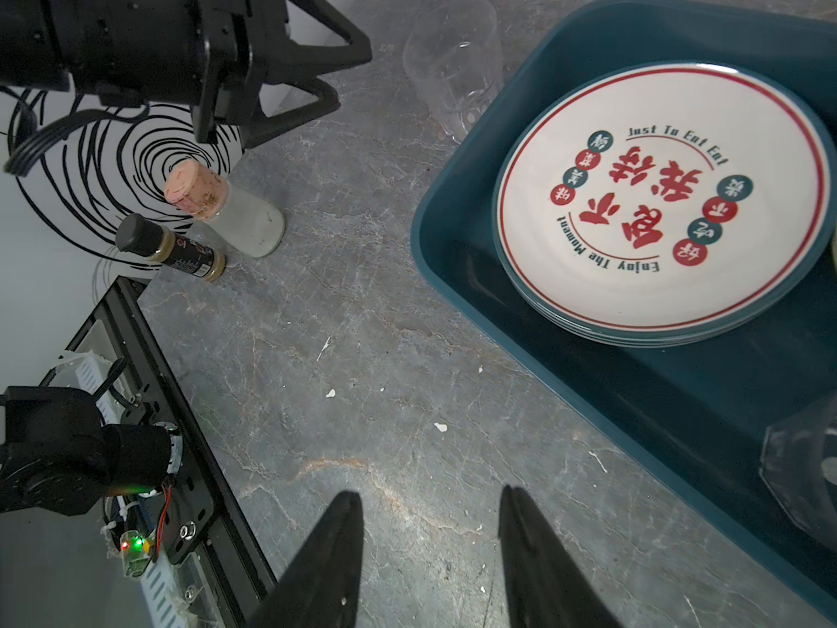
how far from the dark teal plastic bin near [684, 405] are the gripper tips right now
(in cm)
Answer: About 22.2 cm
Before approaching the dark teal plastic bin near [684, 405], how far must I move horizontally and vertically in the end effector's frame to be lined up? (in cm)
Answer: Right: 16.8 cm / down: 8.1 cm
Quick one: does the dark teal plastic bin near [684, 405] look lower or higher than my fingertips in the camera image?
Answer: Higher
